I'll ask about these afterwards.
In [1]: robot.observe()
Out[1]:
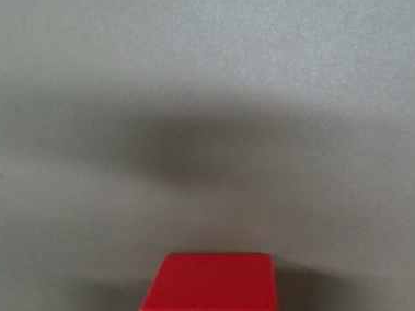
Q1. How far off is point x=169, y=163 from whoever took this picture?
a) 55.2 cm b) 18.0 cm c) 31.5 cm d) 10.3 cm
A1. b) 18.0 cm

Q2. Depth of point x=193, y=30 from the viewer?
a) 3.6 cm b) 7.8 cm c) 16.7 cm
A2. c) 16.7 cm

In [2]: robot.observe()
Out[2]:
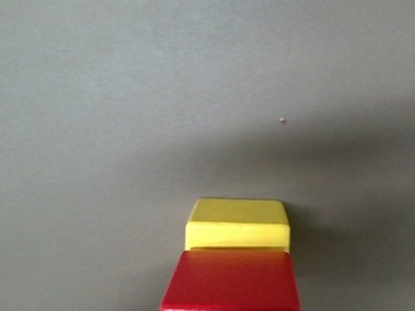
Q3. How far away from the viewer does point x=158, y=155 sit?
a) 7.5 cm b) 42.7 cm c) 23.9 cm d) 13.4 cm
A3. c) 23.9 cm

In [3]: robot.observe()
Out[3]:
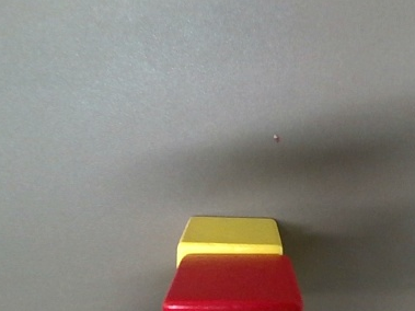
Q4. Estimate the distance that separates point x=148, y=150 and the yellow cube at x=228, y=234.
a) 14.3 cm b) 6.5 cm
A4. b) 6.5 cm

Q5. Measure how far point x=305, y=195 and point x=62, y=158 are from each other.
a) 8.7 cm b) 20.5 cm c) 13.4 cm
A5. c) 13.4 cm

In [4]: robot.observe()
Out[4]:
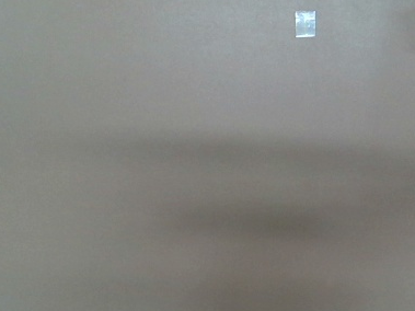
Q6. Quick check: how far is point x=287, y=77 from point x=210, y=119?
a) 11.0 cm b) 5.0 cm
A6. a) 11.0 cm

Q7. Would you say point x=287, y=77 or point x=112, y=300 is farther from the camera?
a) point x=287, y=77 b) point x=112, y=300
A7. b) point x=112, y=300

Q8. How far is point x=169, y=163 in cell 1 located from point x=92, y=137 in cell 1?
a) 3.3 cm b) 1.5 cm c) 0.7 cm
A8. a) 3.3 cm

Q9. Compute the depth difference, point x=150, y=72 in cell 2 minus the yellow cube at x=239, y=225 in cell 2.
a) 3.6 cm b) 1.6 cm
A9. a) 3.6 cm

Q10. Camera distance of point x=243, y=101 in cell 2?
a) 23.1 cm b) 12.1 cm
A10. a) 23.1 cm

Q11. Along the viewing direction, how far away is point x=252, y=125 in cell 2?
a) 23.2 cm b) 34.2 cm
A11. a) 23.2 cm

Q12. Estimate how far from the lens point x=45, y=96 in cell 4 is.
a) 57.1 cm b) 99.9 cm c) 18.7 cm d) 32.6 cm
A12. a) 57.1 cm

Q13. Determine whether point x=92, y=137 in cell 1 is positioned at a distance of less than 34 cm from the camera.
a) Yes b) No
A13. a) Yes

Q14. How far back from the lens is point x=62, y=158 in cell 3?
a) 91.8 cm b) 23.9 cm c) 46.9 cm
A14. b) 23.9 cm

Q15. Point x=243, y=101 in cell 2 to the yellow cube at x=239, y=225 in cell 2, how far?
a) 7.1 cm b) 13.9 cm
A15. a) 7.1 cm

